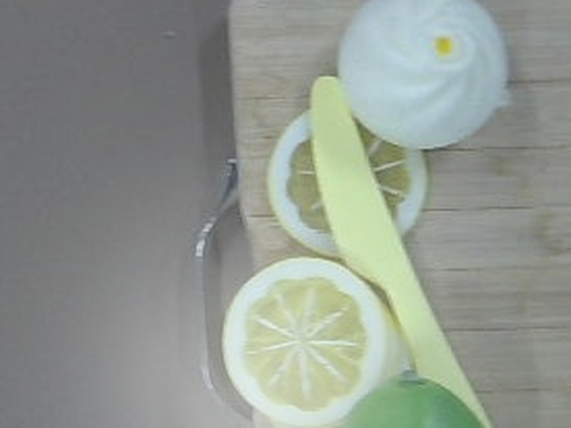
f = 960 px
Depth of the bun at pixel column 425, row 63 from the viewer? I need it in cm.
32.1
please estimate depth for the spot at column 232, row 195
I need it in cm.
36.5
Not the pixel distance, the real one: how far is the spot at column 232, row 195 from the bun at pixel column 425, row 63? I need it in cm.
9.0
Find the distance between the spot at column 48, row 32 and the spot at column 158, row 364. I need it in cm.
13.6
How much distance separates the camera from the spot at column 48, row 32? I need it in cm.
36.8
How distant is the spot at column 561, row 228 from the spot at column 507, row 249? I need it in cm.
2.0
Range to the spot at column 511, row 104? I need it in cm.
35.5
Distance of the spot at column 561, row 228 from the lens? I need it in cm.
35.3
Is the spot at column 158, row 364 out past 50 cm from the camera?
No.
